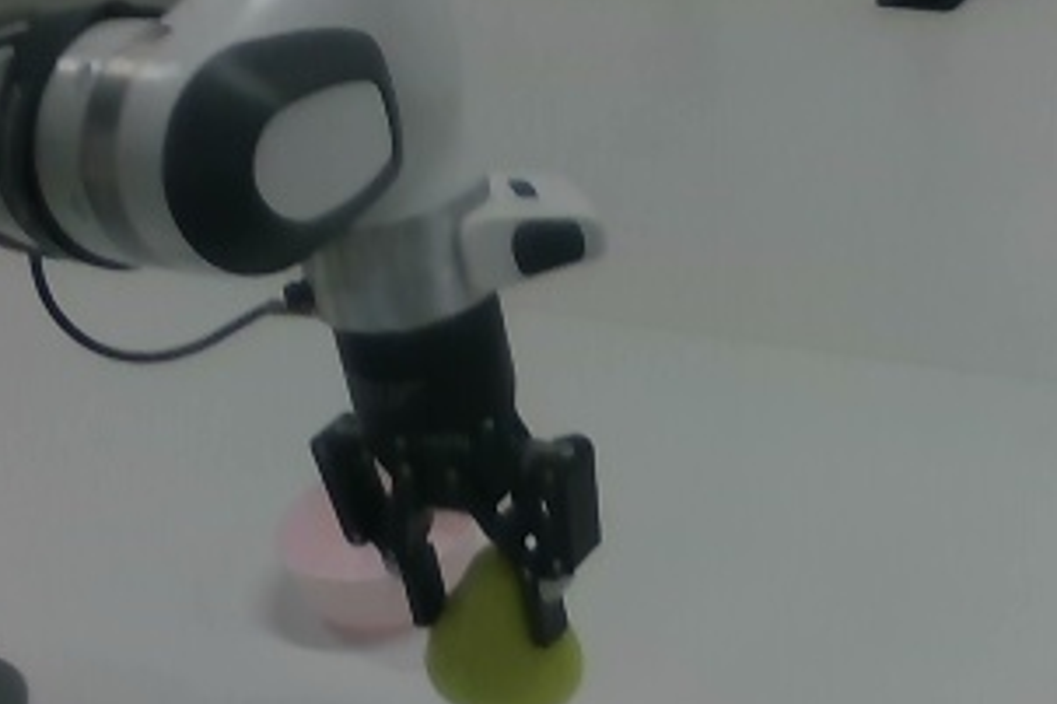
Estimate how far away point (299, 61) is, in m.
0.80
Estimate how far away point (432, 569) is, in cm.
101.9
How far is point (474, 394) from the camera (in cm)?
92.2
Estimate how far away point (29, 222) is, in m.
0.84
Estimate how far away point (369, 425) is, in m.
0.93
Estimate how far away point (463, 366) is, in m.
0.91
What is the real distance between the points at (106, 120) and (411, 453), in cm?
23.4
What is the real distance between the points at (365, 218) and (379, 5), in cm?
8.8
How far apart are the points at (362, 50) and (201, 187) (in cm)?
9.1
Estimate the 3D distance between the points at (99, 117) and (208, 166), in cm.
5.1
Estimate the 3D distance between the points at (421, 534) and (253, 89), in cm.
29.2
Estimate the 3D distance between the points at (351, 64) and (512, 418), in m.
0.20
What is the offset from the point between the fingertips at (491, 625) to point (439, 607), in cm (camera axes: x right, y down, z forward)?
-2.6, -0.7, 1.6
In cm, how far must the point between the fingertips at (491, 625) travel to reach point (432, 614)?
3.2
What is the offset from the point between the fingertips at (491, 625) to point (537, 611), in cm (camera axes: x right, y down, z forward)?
2.3, -1.0, -3.6
